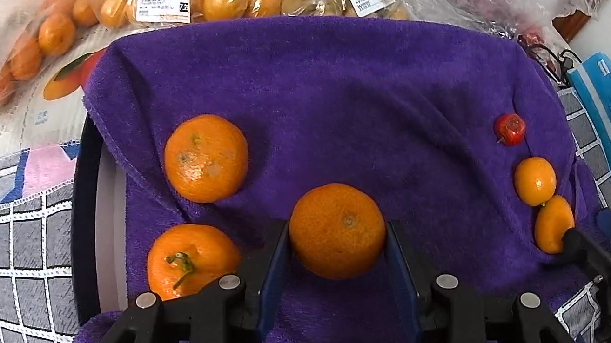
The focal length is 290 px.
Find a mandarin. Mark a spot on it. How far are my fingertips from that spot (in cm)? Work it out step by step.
Where the fingertips would meet: pixel (336, 228), depth ≈ 13.1 cm
Mandarin: pixel (338, 230), depth ≈ 9.9 cm
Forward = object depth - fingertip depth = 9.9 - 13.1 = -3.2 cm
Right of the fingertips ≈ 0.1 cm
Down from the fingertips ≈ -0.8 cm
Distance = sqrt(forward^2 + right^2 + down^2) = sqrt((-3.2)^2 + 0.1^2 + (-0.8)^2) = 3.3 cm
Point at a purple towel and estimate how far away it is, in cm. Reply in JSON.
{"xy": [342, 93], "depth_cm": 17.7}
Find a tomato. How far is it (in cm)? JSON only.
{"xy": [510, 128], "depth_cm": 17.9}
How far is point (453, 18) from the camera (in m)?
0.216
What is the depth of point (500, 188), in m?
0.170
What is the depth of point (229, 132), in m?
0.122
